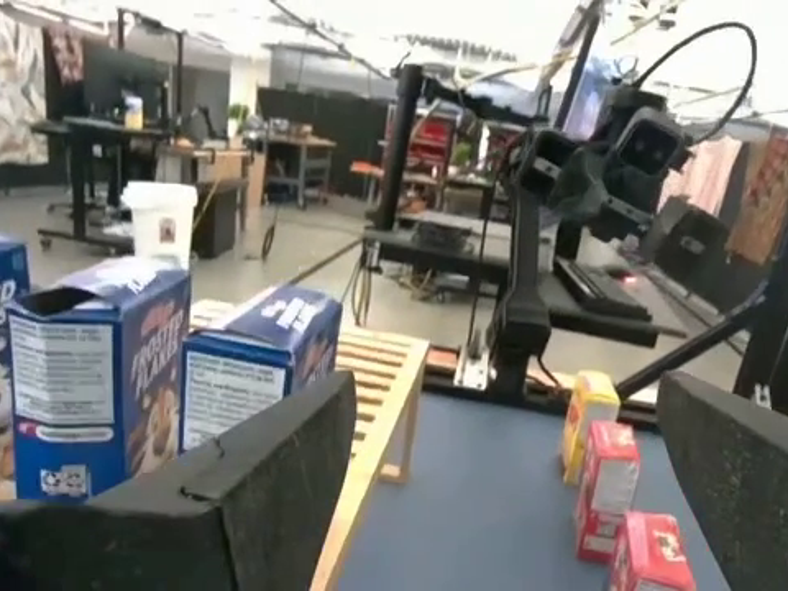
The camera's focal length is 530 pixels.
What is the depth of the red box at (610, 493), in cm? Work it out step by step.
Actual size ≈ 5.1 cm
Endpoints: (580, 488), (632, 497)
Apparent size = √((632 − 580)² + (497 − 488)²) = 53 px
Distance = focal length × actual size / apparent size = 530 × 5.1 / 53 = 51.0 cm
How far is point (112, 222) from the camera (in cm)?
406.0
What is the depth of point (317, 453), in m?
0.085
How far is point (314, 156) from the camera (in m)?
5.820
